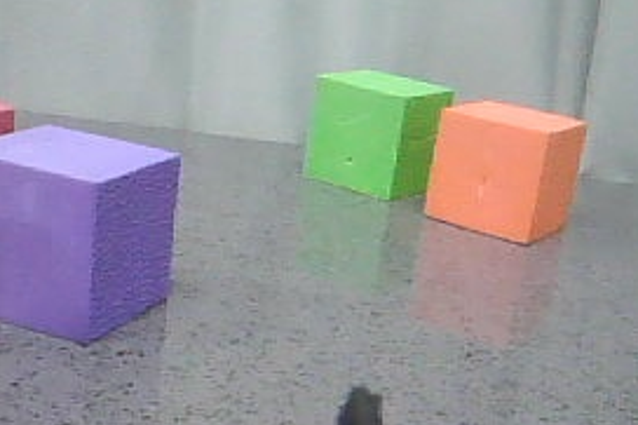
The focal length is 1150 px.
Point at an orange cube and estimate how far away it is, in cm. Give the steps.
Position in the image: (507, 160)
Edge pixels: (435, 157), (575, 185)
Span in the image = √((575 - 435)² + (185 - 157)²) = 143 px
True span ≈ 7.9 cm
Depth = focal length × true span / span in the image = 1150 × 7.9 / 143 = 63.5 cm
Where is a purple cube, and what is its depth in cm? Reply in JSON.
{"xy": [69, 207], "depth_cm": 39.6}
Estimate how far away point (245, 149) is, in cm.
72.6
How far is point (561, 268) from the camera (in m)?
0.573
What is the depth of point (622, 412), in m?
0.416
